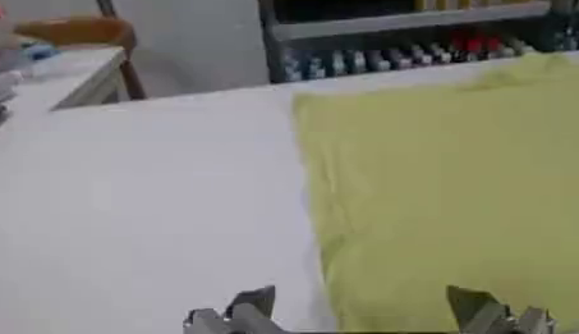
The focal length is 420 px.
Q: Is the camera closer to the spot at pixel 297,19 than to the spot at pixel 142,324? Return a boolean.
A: false
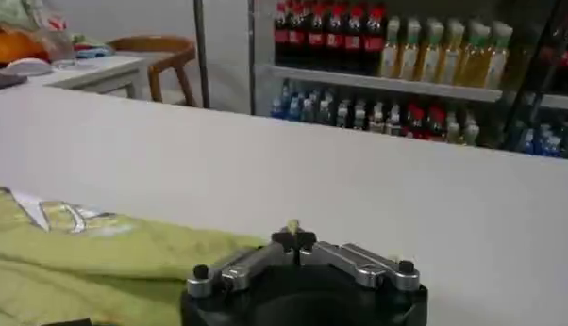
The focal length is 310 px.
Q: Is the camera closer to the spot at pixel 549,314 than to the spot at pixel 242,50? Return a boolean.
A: true
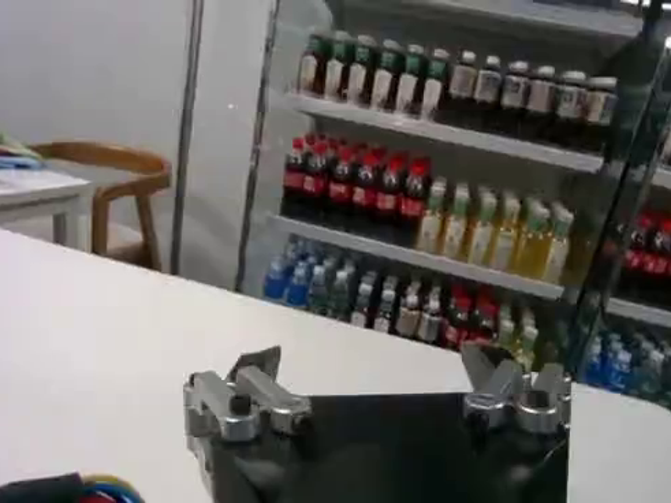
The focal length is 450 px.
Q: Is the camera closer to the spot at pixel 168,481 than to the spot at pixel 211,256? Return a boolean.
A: true
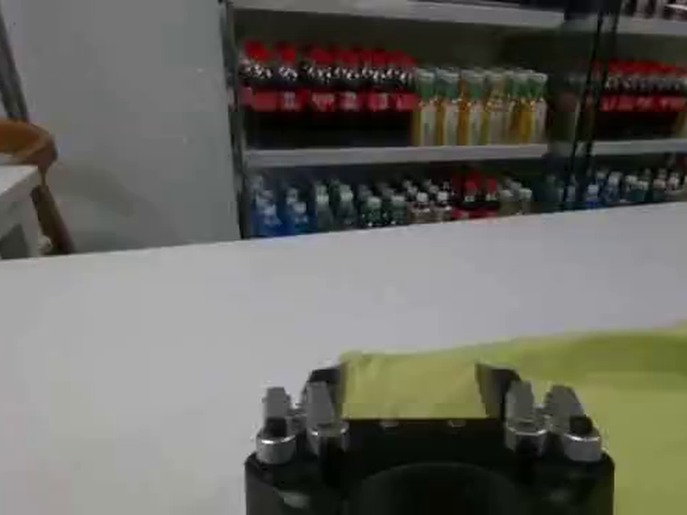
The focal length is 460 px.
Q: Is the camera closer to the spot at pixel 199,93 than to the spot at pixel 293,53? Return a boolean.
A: false
